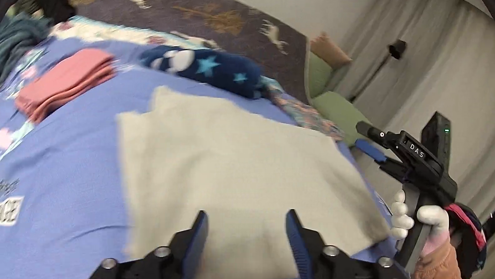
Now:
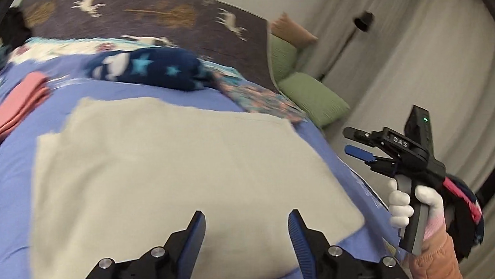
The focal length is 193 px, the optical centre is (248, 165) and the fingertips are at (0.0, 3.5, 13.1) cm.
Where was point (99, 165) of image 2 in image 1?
[196, 155]
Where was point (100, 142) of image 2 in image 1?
[191, 133]
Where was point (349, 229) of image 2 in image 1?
[365, 243]
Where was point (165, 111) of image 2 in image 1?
[239, 115]
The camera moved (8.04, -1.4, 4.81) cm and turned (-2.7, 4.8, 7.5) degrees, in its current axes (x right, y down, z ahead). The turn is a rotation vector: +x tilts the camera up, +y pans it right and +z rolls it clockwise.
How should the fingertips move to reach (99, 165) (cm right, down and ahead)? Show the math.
Match in image 1: (196, 155)
Lens distortion: too large to triangulate
Estimated depth ≈ 16.0 cm
Right of the camera ≈ -15.9 cm
Down from the camera ≈ 0.0 cm
From the fingertips = (right, down, depth) - fingertips = (-15.9, 0.0, 16.0) - (0.0, 3.5, 13.1) = (-15.9, -3.5, 2.9) cm
Between the fingers? no
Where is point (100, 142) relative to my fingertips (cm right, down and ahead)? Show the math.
Match in image 1: (191, 133)
Lens distortion: too large to triangulate
Estimated depth ≈ 18.0 cm
Right of the camera ≈ -17.7 cm
Down from the camera ≈ -2.8 cm
From the fingertips = (right, down, depth) - fingertips = (-17.7, -2.8, 18.0) - (0.0, 3.5, 13.1) = (-17.7, -6.3, 4.9) cm
Between the fingers? no
